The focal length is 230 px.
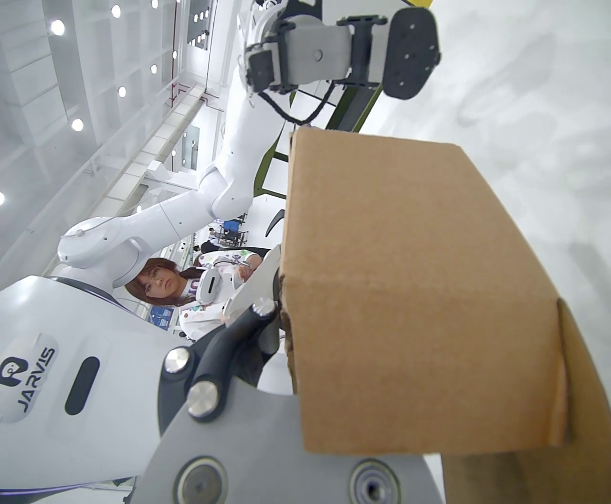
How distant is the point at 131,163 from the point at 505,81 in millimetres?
6721

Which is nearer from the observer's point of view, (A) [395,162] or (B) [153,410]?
(A) [395,162]

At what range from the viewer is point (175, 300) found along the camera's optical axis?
994 millimetres

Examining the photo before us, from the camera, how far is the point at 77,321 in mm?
295

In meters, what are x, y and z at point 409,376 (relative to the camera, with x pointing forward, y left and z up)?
(0.054, -0.027, -0.034)

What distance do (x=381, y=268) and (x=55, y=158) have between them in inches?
227.36

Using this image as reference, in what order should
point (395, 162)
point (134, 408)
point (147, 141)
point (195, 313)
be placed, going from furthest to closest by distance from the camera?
point (147, 141)
point (195, 313)
point (134, 408)
point (395, 162)

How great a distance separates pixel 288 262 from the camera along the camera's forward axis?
0.06 metres

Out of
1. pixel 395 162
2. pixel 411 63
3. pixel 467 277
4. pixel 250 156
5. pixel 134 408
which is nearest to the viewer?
pixel 467 277

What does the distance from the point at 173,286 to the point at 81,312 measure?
0.72 m

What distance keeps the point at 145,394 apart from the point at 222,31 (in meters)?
6.63

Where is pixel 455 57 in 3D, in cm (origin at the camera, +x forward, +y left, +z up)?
(30.3, -22.3, 26.2)

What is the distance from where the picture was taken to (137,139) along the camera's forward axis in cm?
533.0

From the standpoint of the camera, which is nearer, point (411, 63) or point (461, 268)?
point (461, 268)

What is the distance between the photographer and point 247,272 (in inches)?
40.83

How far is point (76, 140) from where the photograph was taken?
3.92m

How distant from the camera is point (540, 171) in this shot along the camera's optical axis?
19.1 centimetres

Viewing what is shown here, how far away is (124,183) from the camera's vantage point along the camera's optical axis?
498.2cm

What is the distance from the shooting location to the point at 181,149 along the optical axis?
19.865 feet

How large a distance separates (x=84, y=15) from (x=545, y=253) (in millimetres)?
5944

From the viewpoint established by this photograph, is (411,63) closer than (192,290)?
Yes

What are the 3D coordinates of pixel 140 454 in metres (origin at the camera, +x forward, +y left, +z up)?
(0.292, 0.230, -0.310)

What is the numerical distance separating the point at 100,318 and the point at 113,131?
6175 millimetres
